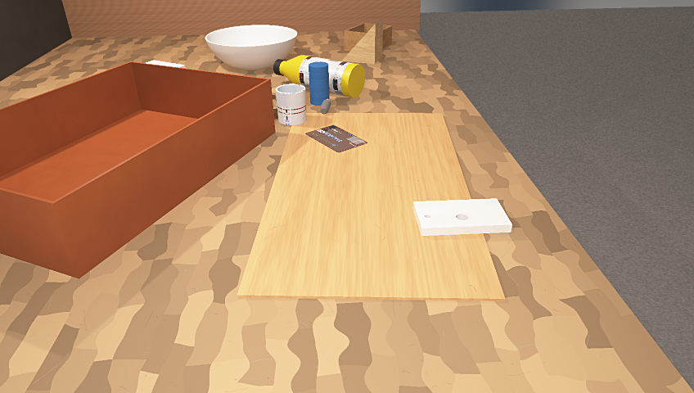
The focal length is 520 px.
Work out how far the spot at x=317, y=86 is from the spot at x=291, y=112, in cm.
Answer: approximately 10.1 centimetres
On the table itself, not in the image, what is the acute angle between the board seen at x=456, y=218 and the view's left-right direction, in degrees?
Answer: approximately 3°
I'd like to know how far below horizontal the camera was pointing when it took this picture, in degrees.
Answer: approximately 30°
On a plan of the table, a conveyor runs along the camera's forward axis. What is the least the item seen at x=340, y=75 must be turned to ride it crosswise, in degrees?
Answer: approximately 32°
